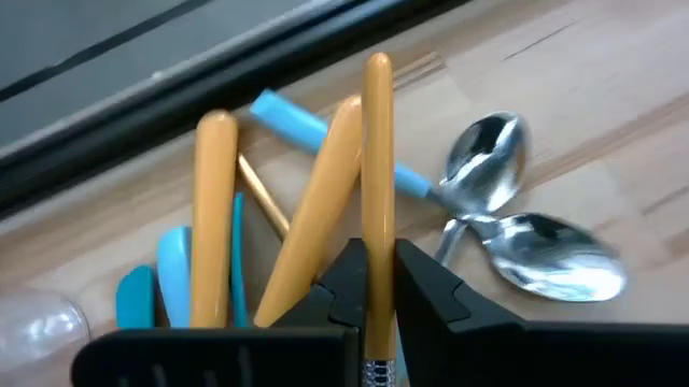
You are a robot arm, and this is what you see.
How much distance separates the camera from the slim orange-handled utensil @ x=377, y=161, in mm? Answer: about 103 mm
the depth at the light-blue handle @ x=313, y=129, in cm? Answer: about 14.7 cm
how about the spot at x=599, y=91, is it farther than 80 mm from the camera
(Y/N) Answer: Y
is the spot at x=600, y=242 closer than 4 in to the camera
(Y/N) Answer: N
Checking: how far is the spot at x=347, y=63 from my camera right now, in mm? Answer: about 168 mm
